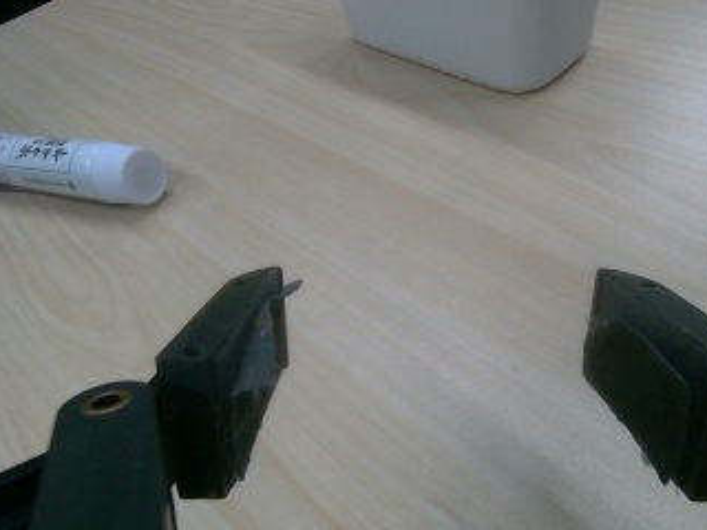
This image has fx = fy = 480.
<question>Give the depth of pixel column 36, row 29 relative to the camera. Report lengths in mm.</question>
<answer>The camera is 438 mm from pixel column 36, row 29.</answer>
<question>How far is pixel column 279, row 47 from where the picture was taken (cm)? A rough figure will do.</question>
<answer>Roughly 33 cm from the viewpoint.</answer>
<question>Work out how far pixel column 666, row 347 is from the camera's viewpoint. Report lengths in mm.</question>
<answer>The camera is 71 mm from pixel column 666, row 347.</answer>
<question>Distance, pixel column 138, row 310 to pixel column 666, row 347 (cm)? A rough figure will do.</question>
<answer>Straight line: 19 cm.</answer>
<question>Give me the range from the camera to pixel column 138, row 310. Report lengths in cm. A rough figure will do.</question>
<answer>Looks like 21 cm.</answer>
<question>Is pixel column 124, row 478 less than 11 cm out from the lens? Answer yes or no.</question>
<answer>yes</answer>
